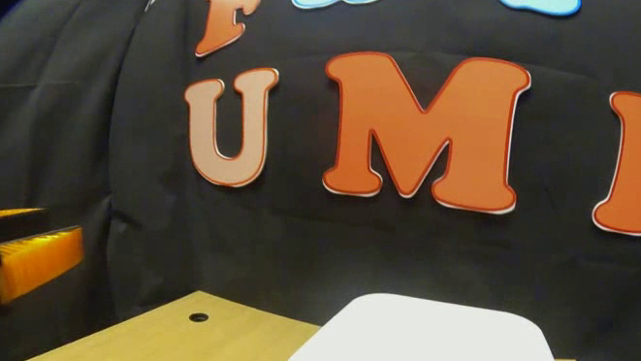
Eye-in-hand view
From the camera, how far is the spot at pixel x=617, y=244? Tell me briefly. Estimated at 34.3 cm.
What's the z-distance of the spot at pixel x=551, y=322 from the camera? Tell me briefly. 41.6 cm or so.
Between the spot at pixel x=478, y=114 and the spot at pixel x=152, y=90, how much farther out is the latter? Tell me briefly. About 25.9 cm further away.
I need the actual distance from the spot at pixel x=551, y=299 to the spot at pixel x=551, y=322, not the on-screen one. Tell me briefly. Roughly 6.7 cm in a straight line.
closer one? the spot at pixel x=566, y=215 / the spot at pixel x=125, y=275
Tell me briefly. Closer: the spot at pixel x=566, y=215
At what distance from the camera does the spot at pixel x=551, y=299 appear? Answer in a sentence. It's roughly 41.3 cm from the lens.
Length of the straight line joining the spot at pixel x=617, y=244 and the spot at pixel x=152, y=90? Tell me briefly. ~106.8 cm
